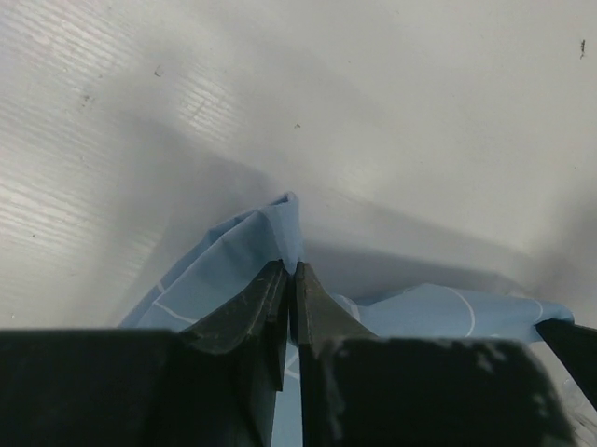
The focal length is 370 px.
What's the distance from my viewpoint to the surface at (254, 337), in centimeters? About 7.3 cm from the camera.
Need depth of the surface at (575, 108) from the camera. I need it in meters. Close to 0.280 m.
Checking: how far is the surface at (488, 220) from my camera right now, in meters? Close to 0.286 m.
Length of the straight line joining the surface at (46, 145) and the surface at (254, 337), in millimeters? My estimate is 156 mm.
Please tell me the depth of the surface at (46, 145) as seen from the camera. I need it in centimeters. Its depth is about 16.7 cm.
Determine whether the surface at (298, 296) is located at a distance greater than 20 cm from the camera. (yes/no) No
